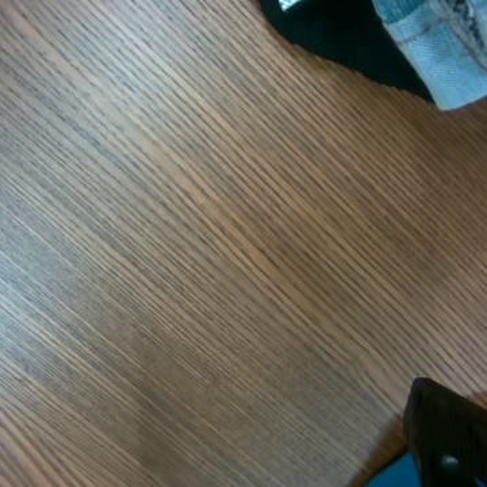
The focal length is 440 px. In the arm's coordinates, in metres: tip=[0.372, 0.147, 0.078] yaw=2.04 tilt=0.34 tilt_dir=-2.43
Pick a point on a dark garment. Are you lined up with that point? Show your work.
Dark garment: at (336, 27)
Where the gripper would land: (213, 299)
Error right in the picture ≈ 0.042 m
Error up in the picture ≈ 0.103 m
Picture right, in the arm's axes = (cos(yaw), sin(yaw)) = (cos(2.04), sin(2.04)) = (-0.452, 0.892)
Picture up, in the arm's axes = (-sin(yaw), cos(yaw)) = (-0.892, -0.452)
Move = error right × picture right + error up × picture up = 0.042 × (-0.452, 0.892) + 0.103 × (-0.892, -0.452) = (-0.111, -0.009) m
Target = tip + move = (0.372, 0.147) + (-0.111, -0.009) = (0.261, 0.138) m
Length of the move = √((-0.111)² + (-0.009)²) = 0.111 m
Lined up (within 0.02 m)? 0.111 ≥ 0.02, so no
